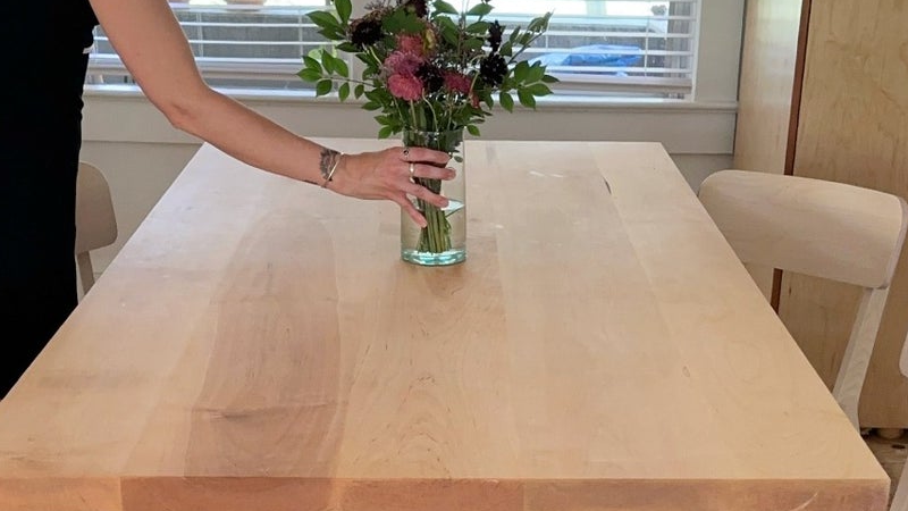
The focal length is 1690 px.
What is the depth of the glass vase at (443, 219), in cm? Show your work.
Opposite edges: (434, 132), (433, 267)
Actual size ≈ 19.0 cm
Size in pixels = √((434 − 433)² + (267 − 132)²) = 135 px
Depth = focal length × actual size ÷ size in pixels = 1690 × 19.0 ÷ 135 = 237.9 cm
